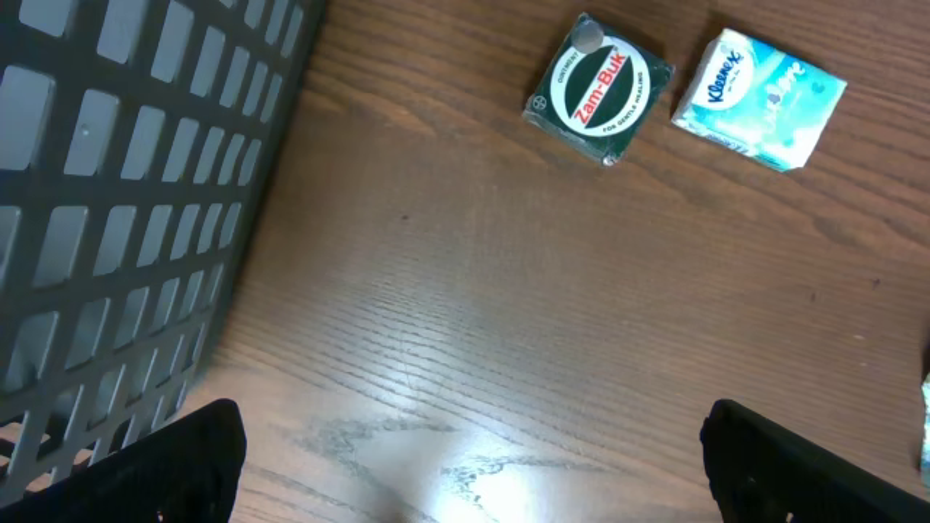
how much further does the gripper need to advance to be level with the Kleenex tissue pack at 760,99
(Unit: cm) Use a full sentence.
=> The remaining forward travel before the fingers are even with the Kleenex tissue pack at 760,99 is 20.1 centimeters.
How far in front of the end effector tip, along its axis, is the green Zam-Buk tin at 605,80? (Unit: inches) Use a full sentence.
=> The along-axis distance from the fingertips to the green Zam-Buk tin at 605,80 works out to 8.3 inches.
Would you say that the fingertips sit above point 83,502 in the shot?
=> Yes.
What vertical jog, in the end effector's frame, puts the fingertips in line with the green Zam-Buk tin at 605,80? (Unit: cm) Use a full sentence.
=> The gripper's vertical error to the green Zam-Buk tin at 605,80, expressed in its own frame, is 4.8 centimeters up.
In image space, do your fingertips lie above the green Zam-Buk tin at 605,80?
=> No.
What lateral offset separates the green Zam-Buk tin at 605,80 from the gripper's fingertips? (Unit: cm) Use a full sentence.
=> Compared with the fingertips, the green Zam-Buk tin at 605,80 sits off to the side by 7.7 centimeters right.
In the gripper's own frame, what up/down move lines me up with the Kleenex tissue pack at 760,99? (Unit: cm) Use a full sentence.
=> The up/down offset of the Kleenex tissue pack at 760,99 from the tool axis, in gripper coordinates, is 4.0 centimeters up.
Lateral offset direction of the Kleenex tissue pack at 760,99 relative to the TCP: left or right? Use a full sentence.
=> To bring the tool in line with the Kleenex tissue pack at 760,99, nudge it right.
